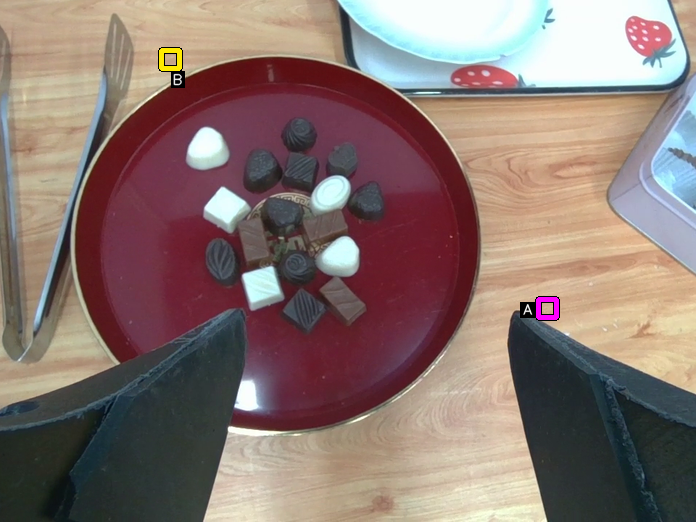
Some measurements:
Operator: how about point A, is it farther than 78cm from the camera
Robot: No.
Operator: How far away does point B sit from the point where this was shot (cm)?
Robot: 42.1cm.
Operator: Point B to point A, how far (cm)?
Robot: 39.0cm.
